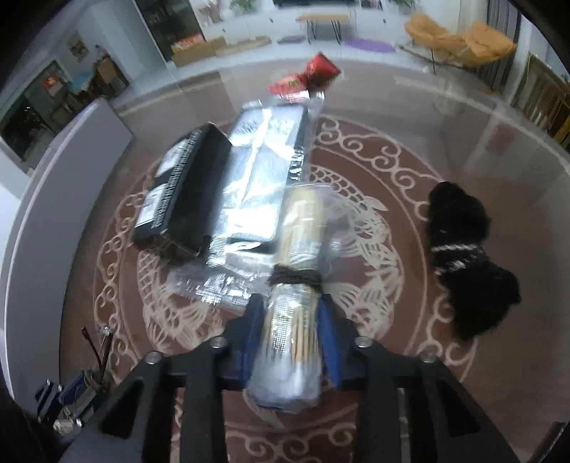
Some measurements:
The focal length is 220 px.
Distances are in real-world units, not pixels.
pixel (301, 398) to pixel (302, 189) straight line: 10.8cm
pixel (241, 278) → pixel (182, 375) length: 8.7cm
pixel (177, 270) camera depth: 15.8cm
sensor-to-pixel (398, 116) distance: 18.8cm
